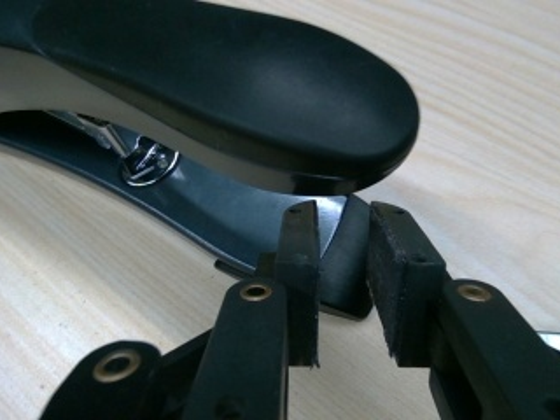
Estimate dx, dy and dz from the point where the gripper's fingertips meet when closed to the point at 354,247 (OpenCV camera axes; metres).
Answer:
(0.010, 0.008, 0.032)

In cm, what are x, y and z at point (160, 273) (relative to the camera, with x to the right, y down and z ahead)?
(-4.8, 2.6, 15.9)

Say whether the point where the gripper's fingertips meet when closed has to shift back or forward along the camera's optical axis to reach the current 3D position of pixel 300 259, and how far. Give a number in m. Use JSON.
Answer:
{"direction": "back", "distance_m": 0.035}

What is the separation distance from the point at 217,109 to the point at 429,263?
0.051m

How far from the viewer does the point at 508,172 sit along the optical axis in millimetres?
166

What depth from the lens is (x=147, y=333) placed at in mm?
149

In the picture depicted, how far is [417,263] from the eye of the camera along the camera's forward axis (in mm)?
72

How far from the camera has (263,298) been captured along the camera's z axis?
7.0 centimetres

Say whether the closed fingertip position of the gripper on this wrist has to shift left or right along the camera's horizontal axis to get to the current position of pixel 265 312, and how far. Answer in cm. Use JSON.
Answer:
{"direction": "left", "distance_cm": 2.1}

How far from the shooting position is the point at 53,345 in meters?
0.151

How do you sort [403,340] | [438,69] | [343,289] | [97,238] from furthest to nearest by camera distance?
1. [438,69]
2. [97,238]
3. [343,289]
4. [403,340]

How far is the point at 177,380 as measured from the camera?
0.065m

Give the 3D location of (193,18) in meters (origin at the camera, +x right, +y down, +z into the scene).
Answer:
(-0.019, -0.044, 0.088)

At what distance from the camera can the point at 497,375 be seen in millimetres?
50

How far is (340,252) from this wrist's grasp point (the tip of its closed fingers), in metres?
0.032

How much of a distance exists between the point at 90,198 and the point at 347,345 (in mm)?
129

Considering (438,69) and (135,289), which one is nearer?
(135,289)

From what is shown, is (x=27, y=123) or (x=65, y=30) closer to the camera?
(x=65, y=30)

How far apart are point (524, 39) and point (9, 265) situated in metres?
0.277

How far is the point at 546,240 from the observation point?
0.494ft

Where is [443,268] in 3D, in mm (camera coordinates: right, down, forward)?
(32, 11, 72)

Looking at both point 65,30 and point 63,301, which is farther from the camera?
point 63,301

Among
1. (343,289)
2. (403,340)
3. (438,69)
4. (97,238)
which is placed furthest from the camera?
(438,69)

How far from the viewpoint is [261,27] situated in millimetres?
84

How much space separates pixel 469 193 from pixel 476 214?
0.010 metres

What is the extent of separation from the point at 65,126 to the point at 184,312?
0.318 ft
